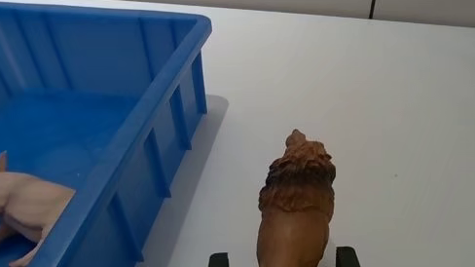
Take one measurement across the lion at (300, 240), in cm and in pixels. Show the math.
Real size ≈ 2.9 cm
Edges: (258, 233), (326, 245)
Size in pixels = √((326 - 258)² + (245 - 233)²) = 69 px
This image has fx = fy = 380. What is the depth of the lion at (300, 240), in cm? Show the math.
Depth = focal length · real size / size in pixels = 380 · 2.9 / 69 = 16.0 cm
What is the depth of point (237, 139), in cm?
28.8
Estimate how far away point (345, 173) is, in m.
0.264
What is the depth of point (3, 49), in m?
0.293
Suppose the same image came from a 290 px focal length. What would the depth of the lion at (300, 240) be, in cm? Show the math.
Depth = focal length · real size / size in pixels = 290 · 2.9 / 69 = 12.2 cm
